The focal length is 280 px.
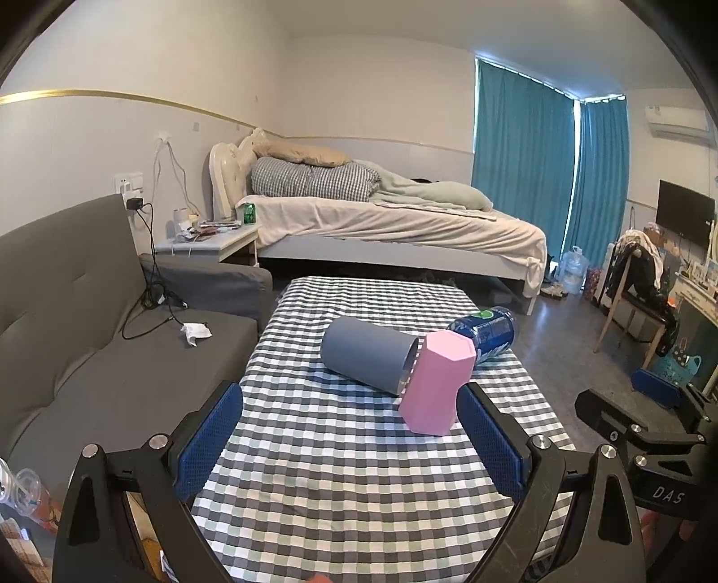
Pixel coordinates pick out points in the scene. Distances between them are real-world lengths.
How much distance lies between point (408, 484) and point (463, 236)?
1.52 meters

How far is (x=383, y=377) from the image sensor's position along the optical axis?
288 mm

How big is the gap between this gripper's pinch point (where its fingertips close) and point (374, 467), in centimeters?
14.6

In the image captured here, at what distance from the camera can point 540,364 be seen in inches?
46.11

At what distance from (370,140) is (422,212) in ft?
5.38

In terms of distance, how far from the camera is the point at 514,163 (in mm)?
2499

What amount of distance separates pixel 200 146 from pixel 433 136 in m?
2.38

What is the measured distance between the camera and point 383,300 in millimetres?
544

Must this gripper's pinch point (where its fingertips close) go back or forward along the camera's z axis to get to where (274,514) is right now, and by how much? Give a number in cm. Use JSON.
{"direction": "forward", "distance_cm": 4.0}

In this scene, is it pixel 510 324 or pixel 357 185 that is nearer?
pixel 510 324

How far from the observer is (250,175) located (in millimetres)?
1663

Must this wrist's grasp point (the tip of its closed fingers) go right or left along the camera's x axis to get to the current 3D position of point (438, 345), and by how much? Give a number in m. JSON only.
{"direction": "right", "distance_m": 0.082}

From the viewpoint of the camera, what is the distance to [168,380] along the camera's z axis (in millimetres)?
554

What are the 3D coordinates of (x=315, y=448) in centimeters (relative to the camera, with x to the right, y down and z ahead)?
(-3.2, 13.4, 23.7)

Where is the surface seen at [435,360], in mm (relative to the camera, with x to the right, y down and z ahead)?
(76, 47, 232)

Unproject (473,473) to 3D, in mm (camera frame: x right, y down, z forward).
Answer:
(119, 159, 210)

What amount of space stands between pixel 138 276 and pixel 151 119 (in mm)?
744

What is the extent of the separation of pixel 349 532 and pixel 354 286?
49.0 cm

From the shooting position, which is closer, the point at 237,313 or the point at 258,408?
the point at 258,408

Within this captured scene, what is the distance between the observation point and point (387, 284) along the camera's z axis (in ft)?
2.04

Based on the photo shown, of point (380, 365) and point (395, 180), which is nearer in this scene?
point (380, 365)

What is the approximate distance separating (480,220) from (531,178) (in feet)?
6.83

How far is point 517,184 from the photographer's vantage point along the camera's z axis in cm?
260.1

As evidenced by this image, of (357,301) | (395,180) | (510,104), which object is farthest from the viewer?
(510,104)

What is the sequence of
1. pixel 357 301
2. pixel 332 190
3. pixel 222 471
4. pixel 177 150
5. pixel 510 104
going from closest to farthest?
1. pixel 222 471
2. pixel 357 301
3. pixel 177 150
4. pixel 332 190
5. pixel 510 104

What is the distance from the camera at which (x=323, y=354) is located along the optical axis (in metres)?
0.32

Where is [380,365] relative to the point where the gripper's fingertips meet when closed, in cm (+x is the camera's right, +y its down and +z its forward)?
(3.3, 2.7, 15.7)
